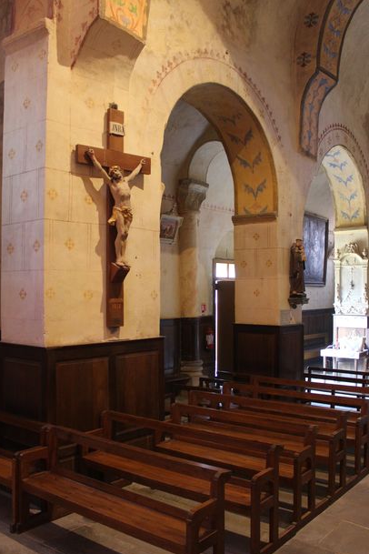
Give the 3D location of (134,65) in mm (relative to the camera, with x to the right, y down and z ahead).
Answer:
(-517, -2200, 5706)

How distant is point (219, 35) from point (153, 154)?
226cm

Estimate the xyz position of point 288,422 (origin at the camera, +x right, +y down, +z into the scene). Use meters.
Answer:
(0.93, 1.30, 4.91)

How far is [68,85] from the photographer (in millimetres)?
5041

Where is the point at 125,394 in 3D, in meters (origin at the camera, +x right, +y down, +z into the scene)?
(-0.58, 1.16, 5.45)

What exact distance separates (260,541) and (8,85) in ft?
14.7

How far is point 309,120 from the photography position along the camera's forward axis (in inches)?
346

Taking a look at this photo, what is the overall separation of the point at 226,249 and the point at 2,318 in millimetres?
7483

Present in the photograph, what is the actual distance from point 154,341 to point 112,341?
0.60 metres

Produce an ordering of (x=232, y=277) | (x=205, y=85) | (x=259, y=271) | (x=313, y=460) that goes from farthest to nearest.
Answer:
(x=232, y=277) → (x=259, y=271) → (x=205, y=85) → (x=313, y=460)

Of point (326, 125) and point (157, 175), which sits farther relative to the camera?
point (326, 125)

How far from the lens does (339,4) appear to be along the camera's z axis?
27.1 ft

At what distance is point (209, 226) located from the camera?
37.2 feet

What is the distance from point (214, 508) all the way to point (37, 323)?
236cm

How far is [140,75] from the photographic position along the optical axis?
5.80 meters

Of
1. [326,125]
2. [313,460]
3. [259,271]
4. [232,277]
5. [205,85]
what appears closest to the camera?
[313,460]

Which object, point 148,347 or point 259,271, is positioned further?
point 259,271

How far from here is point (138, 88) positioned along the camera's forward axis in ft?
18.9

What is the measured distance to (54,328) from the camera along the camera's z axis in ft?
16.0

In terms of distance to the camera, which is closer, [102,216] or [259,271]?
[102,216]

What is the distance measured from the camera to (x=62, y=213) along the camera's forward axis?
4.93 m

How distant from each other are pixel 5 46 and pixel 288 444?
458cm

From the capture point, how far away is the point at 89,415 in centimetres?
508
